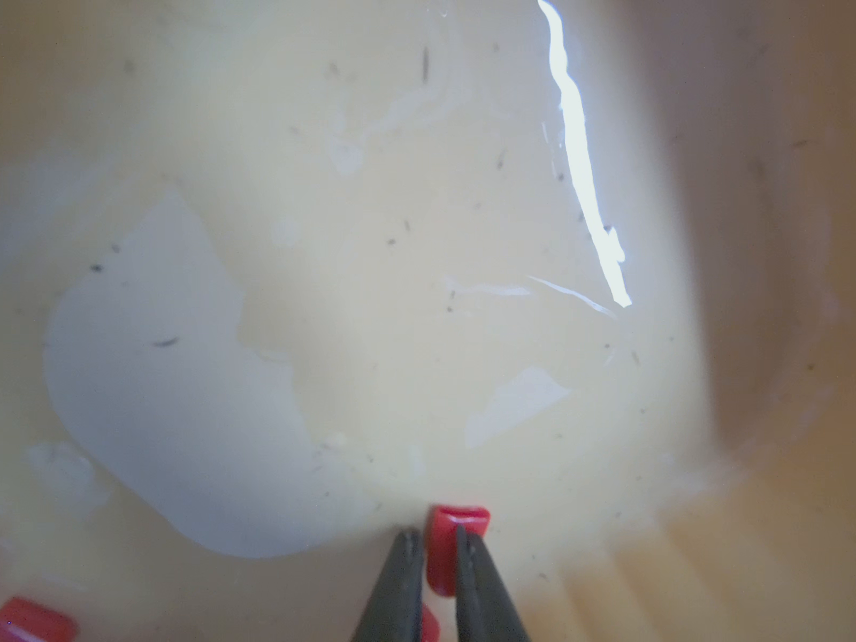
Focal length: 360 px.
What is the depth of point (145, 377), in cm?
6.7
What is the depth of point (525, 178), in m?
0.064
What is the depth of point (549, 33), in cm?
5.7
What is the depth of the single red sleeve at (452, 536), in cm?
8.9
